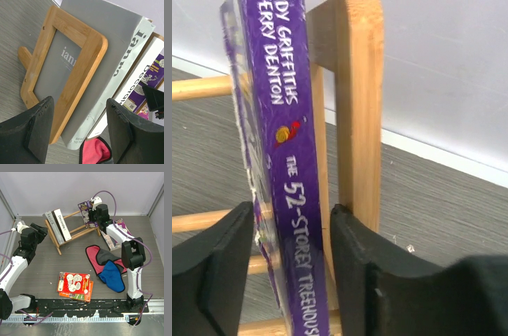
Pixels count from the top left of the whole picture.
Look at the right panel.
[request] distance from fingertips to the wooden rack located at (357,105)? No need to be exact. Don't use digits.
[reply] six centimetres
